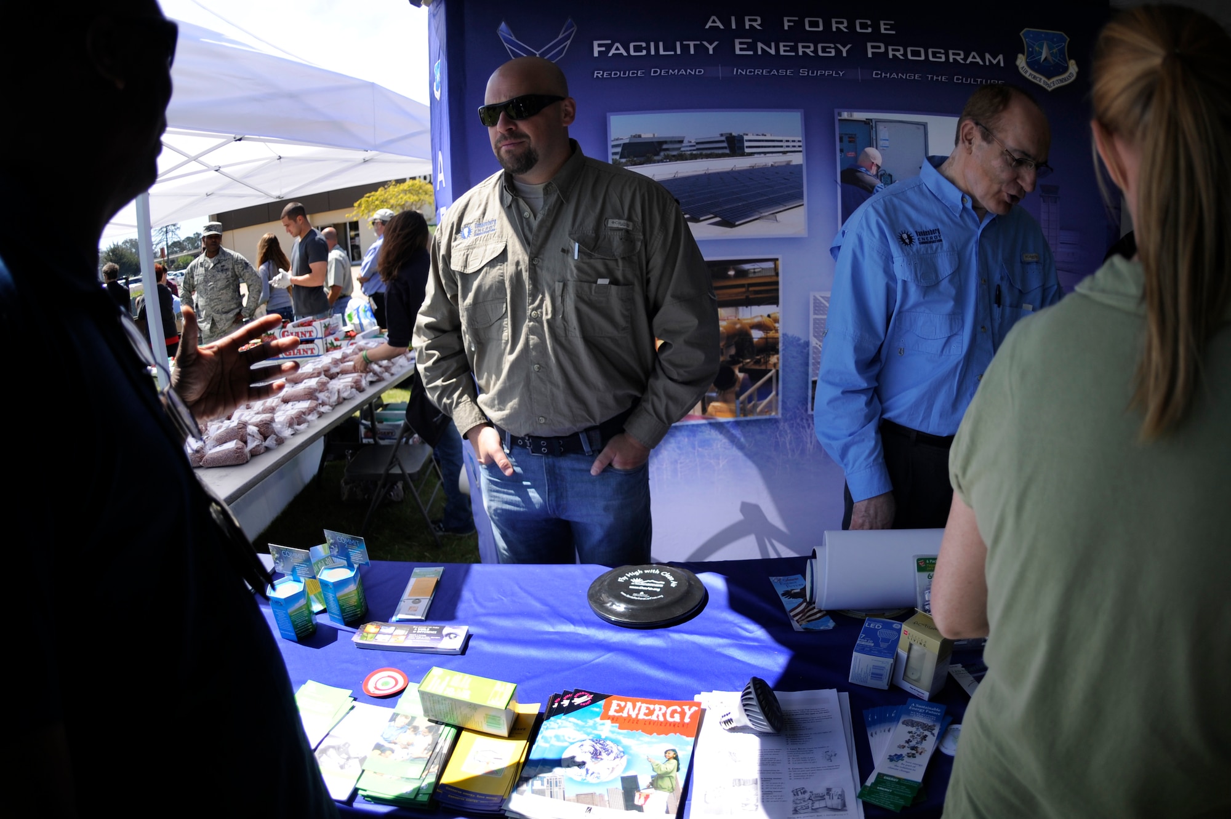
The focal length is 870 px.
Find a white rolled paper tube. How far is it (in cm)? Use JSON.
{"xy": [869, 567], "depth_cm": 176.2}
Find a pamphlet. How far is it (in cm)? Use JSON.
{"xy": [413, 784], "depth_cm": 137.5}
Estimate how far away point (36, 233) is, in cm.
84.3
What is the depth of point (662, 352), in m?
2.31
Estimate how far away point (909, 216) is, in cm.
225.1
